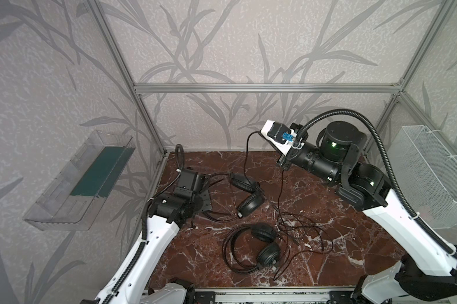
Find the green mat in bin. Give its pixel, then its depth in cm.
(106, 173), 65.5 cm
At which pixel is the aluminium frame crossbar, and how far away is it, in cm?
(140, 89), 95.6 cm
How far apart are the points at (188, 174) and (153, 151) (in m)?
0.76
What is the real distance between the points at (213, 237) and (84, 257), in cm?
43.9
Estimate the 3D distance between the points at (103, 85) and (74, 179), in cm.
37.4
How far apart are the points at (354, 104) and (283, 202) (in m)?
0.60
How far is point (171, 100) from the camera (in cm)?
103.3
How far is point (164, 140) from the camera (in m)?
1.22
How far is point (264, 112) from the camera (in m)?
1.10
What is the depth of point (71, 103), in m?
0.67
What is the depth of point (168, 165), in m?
1.17
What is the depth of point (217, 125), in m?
1.15
